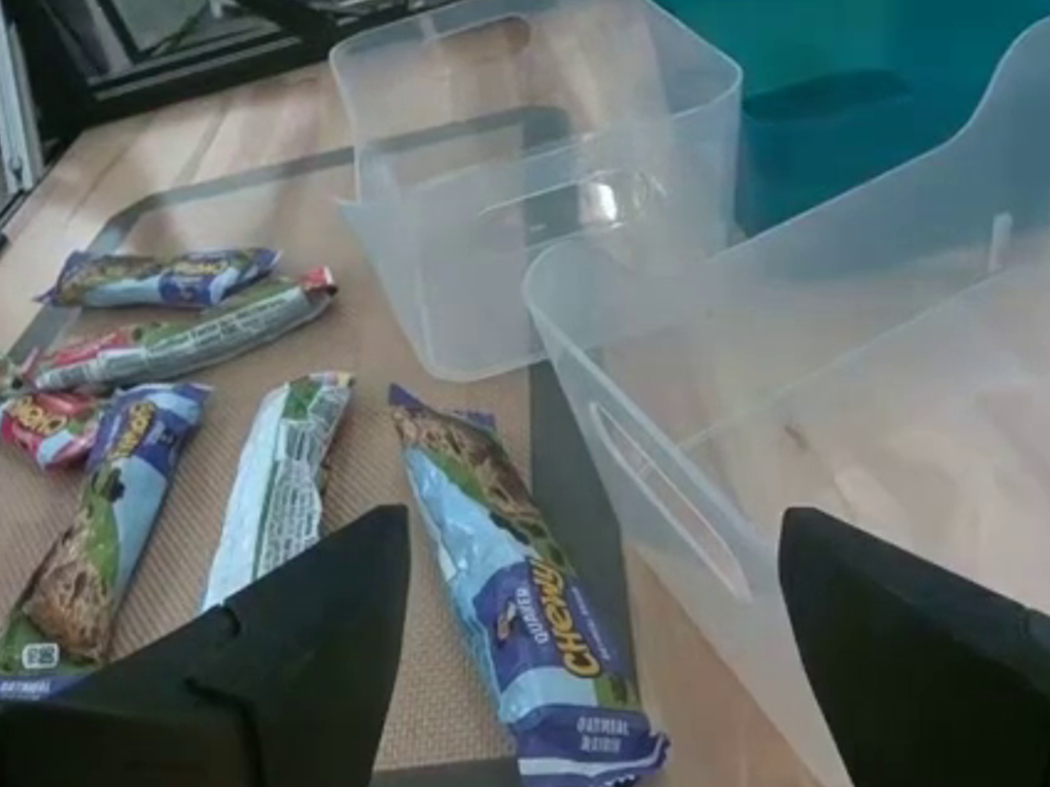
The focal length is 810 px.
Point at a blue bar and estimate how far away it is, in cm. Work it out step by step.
Pixel: (518, 602)
Edge pixels: (456, 615), (570, 565)
Apparent size = √((570 - 456)² + (615 - 565)²) = 124 px
True size ≈ 3.1 cm
Distance from the camera = focal length × true size / apparent size = 810 × 3.1 / 124 = 20.2 cm
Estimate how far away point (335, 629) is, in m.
0.08
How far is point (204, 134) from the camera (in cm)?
59.2
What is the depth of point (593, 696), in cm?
17.4
